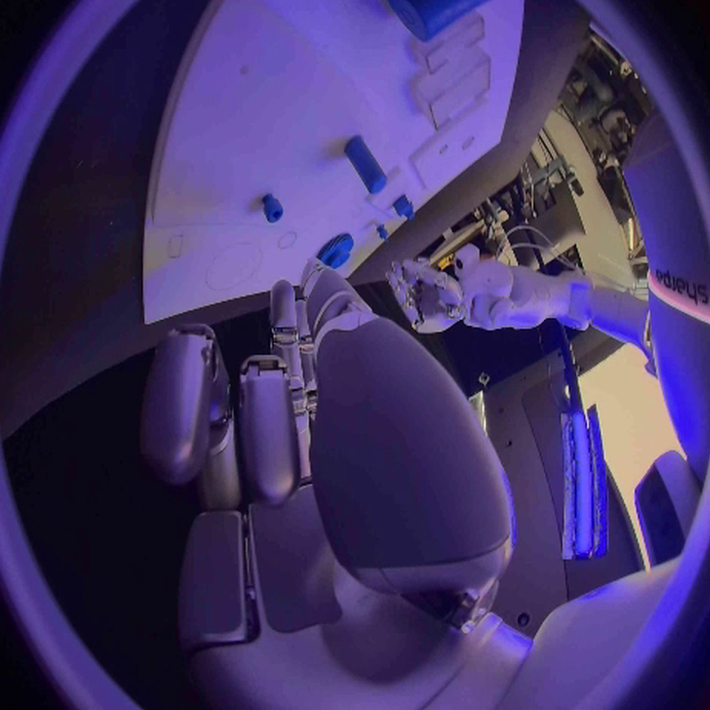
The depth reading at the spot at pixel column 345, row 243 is 28.5 cm.
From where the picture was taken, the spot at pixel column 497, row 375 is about 279.6 cm away.
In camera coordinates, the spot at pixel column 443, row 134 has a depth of 17.2 cm.
